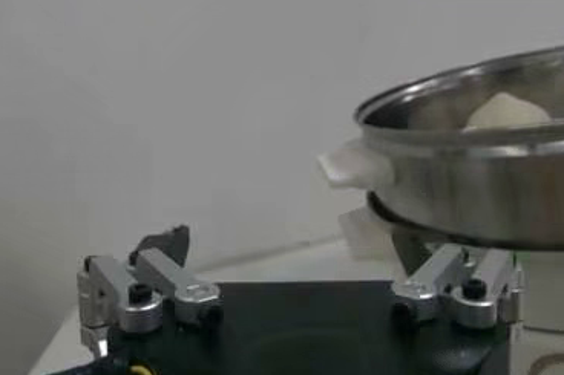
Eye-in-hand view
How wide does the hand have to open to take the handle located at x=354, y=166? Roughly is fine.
It's about 4cm across.

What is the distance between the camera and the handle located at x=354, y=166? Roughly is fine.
Roughly 37cm from the viewpoint.

